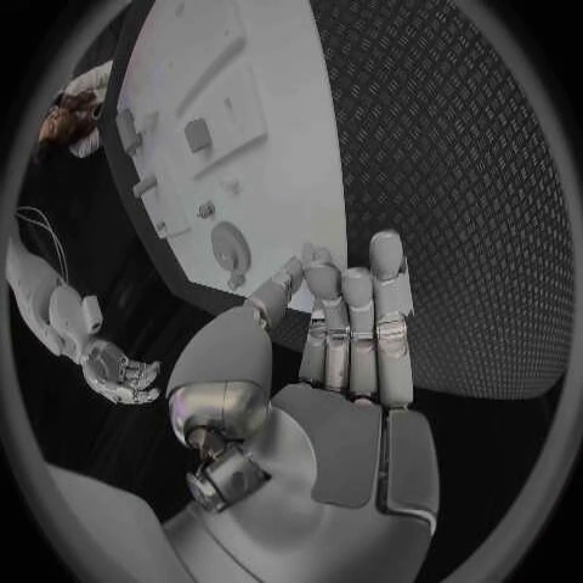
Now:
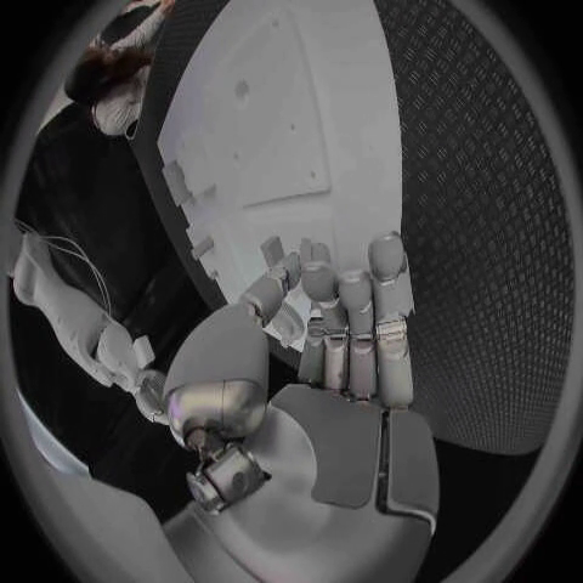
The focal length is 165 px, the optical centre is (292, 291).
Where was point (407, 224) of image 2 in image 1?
[327, 40]
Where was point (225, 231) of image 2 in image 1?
[167, 160]
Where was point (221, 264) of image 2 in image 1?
[167, 208]
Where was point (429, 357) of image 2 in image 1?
[411, 232]
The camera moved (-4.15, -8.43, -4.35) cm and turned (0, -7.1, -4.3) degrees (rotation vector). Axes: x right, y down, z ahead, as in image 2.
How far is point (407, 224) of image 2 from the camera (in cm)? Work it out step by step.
In image 1: (327, 40)
Lens distortion: too large to triangulate
Depth: about 9.3 cm
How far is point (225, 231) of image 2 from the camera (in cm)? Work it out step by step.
In image 1: (167, 160)
Lens distortion: too large to triangulate
Depth: about 22.1 cm
